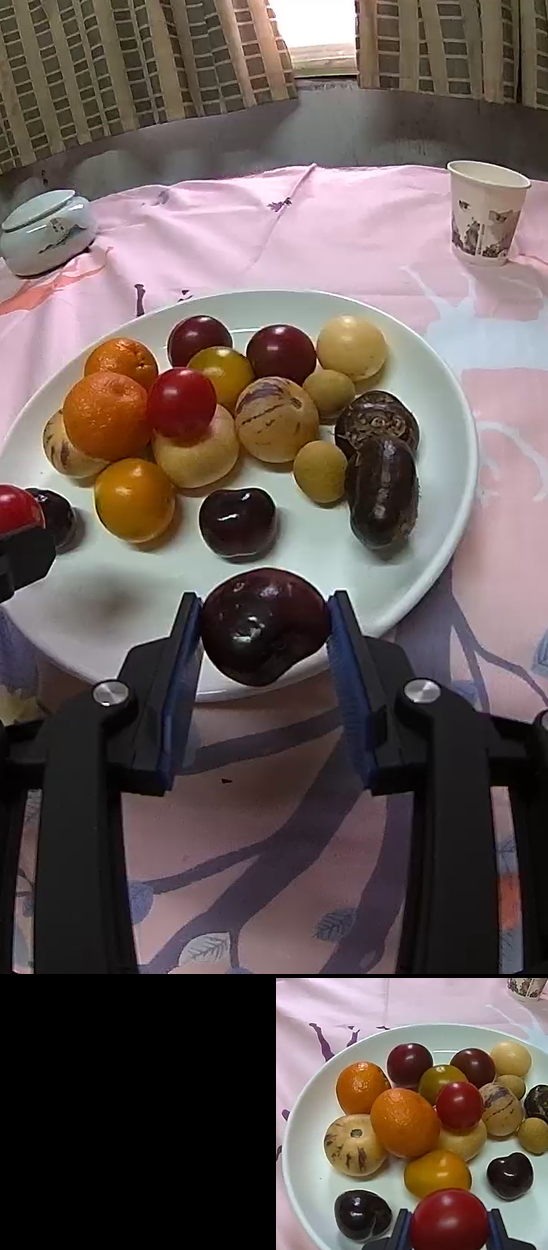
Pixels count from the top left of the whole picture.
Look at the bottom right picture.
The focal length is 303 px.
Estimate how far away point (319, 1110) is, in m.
0.224
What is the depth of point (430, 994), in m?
0.396
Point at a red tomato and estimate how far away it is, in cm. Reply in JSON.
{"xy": [449, 1232], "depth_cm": 10.5}
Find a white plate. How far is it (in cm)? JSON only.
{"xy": [546, 1231], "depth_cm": 19.6}
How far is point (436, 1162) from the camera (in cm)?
18.2
